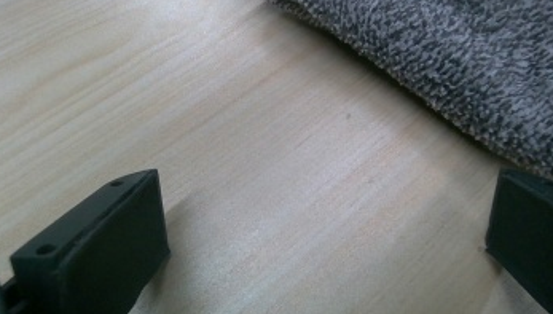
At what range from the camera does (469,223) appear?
0.103 metres

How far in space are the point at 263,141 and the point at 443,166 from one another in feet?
0.198

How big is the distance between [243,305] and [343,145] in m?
0.058

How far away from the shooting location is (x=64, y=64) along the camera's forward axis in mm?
134

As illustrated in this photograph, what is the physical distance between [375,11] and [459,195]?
0.065 m

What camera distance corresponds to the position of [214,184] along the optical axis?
0.111m

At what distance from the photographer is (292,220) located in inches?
4.13

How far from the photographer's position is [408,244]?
0.331ft

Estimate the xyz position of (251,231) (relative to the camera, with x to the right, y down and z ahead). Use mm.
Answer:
(-8, 22, 104)

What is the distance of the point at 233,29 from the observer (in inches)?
5.55

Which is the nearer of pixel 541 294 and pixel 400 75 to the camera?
pixel 541 294

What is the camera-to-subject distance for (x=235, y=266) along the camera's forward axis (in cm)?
9.9

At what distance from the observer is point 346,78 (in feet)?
0.421

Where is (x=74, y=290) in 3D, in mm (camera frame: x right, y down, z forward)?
(-33, 22, 57)

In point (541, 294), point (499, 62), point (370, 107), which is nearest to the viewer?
point (541, 294)

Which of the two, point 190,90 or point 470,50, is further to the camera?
point 190,90

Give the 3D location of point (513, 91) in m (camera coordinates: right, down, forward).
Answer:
(0.069, -0.019, 0.098)

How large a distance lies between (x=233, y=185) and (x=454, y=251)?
0.229ft

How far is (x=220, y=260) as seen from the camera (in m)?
0.100

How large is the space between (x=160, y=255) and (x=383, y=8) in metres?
0.101

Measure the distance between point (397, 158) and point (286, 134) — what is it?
0.038m

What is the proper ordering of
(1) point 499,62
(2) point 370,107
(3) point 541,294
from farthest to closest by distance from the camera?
(2) point 370,107
(1) point 499,62
(3) point 541,294
